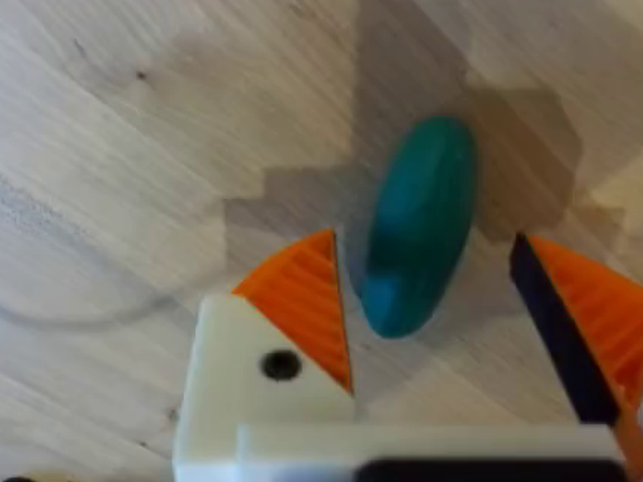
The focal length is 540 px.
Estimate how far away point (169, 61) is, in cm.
17.4
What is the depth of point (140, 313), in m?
0.226
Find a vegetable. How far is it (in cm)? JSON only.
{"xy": [421, 226], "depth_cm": 17.0}
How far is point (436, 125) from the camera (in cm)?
16.9
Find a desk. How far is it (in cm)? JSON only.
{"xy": [51, 140], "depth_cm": 18.7}
